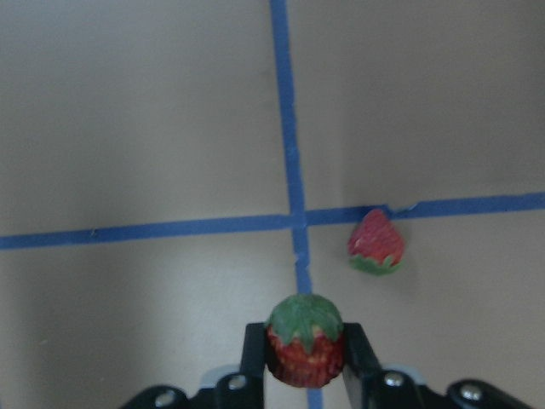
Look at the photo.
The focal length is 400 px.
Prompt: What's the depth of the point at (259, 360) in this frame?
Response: 128 millimeters

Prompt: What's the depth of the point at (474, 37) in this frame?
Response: 216 millimeters

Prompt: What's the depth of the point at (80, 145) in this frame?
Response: 259 millimeters

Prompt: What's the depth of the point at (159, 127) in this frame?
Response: 249 millimeters

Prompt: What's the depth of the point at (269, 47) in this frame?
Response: 234 millimeters

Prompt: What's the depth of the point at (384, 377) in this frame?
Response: 113 millimeters

